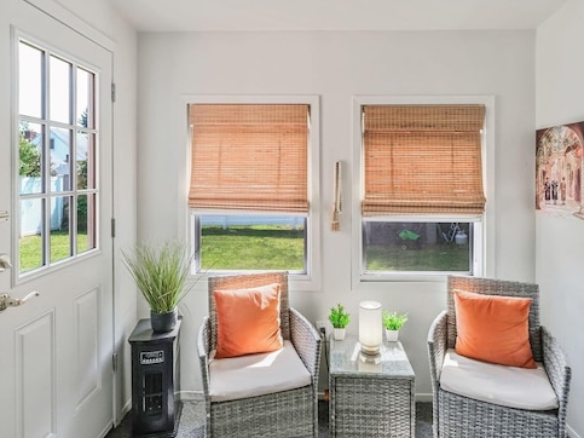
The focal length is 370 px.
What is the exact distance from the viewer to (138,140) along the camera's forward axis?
257 cm

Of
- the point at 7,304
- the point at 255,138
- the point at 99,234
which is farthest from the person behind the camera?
the point at 255,138

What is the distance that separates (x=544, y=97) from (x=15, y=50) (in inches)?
114

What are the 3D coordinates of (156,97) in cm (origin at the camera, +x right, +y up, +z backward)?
(-93, 85, -254)

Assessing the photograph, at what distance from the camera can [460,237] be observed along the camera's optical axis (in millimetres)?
2568

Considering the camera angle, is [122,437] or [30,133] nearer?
[30,133]

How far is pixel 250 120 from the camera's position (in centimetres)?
250

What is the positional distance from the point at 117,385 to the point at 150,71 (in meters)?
2.06

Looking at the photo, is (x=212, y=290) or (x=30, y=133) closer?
(x=30, y=133)

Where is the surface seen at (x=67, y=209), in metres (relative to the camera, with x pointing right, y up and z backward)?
(-1.12, 0.05, -1.87)

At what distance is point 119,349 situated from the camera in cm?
232

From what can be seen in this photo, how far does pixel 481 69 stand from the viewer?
242cm

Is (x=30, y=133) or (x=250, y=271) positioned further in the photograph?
(x=250, y=271)

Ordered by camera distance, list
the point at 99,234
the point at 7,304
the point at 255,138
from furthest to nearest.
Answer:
1. the point at 255,138
2. the point at 99,234
3. the point at 7,304

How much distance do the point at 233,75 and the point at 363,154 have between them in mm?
1047

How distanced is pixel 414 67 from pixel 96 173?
2.12 meters

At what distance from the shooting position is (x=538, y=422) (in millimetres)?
1700

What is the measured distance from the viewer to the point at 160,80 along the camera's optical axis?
2.53m

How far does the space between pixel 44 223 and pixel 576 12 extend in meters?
3.02

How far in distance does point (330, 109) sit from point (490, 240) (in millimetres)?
1415

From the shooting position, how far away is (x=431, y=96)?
243 centimetres

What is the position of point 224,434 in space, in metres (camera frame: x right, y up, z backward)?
(-0.33, -1.06, -1.86)

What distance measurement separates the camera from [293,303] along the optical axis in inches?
102
